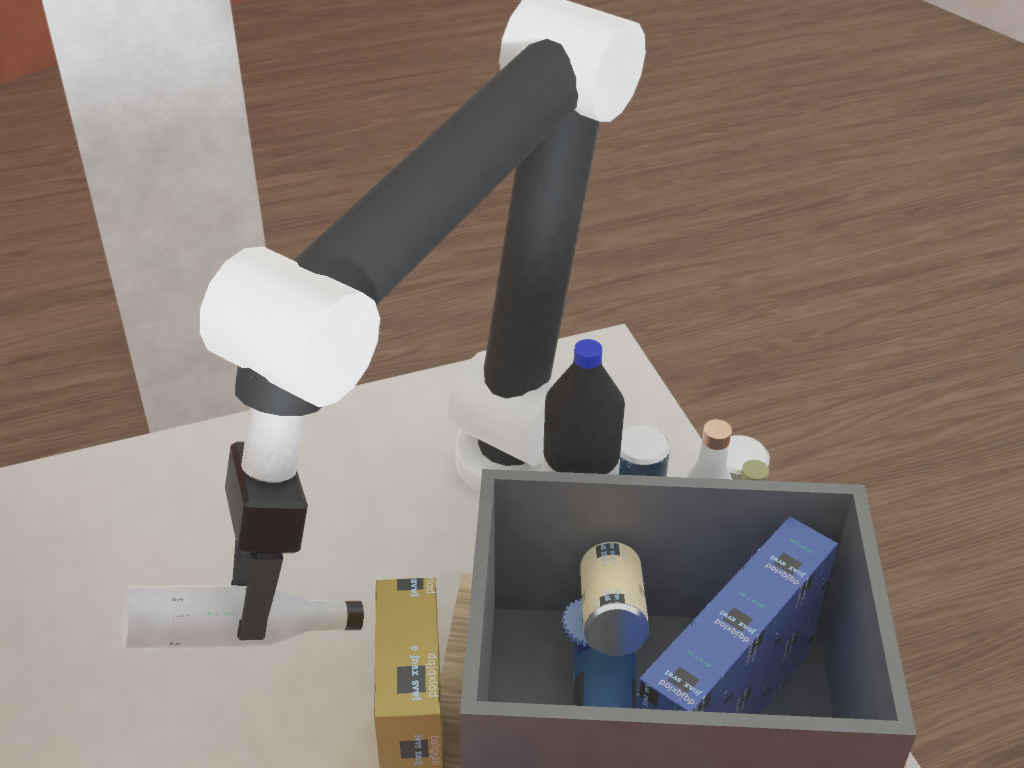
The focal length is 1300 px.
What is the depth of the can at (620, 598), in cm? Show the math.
Actual size ≈ 6.3 cm
Edges: (582, 601), (644, 597)
Size in the image = sqrt((644 - 582)^2 + (601 - 597)^2) = 62 px
Distance from the camera = focal length * actual size / size in the image = 1300 * 6.3 / 62 = 132.1 cm
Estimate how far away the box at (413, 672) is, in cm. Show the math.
Actual size ≈ 5.8 cm
Edges: (375, 674), (439, 672)
Size in the image = sqrt((439 - 375)^2 + (674 - 672)^2) = 64 px
Distance from the camera = focal length * actual size / size in the image = 1300 * 5.8 / 64 = 117.8 cm
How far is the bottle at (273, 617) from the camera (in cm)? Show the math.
Actual size ≈ 23.5 cm
Edges: (123, 617), (363, 617)
Size in the image = 363 - 123 = 240 px
Distance from the camera = focal length * actual size / size in the image = 1300 * 23.5 / 240 = 127.3 cm
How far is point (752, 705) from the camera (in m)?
1.357
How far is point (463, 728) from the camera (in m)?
1.166
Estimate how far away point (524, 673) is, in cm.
144.1
